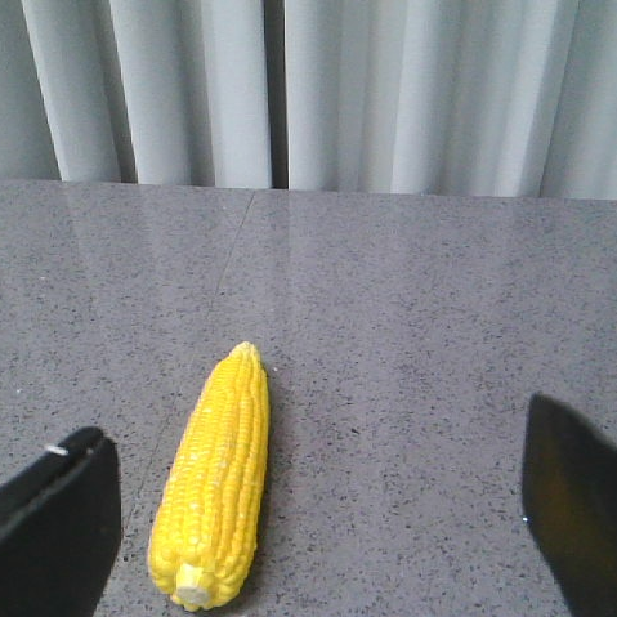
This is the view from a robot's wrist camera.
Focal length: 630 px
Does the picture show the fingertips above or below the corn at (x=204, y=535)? above
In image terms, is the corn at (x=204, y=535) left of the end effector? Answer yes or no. yes
